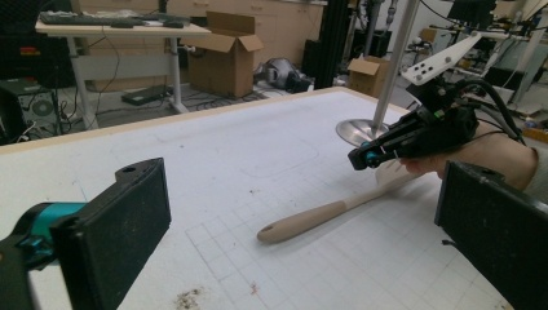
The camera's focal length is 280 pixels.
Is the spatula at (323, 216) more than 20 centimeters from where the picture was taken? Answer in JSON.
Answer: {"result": true}
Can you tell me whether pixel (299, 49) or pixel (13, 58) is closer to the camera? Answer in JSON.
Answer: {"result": "pixel (13, 58)"}
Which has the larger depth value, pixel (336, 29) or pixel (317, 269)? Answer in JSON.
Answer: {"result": "pixel (336, 29)"}
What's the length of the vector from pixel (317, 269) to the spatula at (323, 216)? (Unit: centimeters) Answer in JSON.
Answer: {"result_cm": 6.7}
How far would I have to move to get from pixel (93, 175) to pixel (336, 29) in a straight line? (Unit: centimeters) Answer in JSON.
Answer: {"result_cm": 183.7}
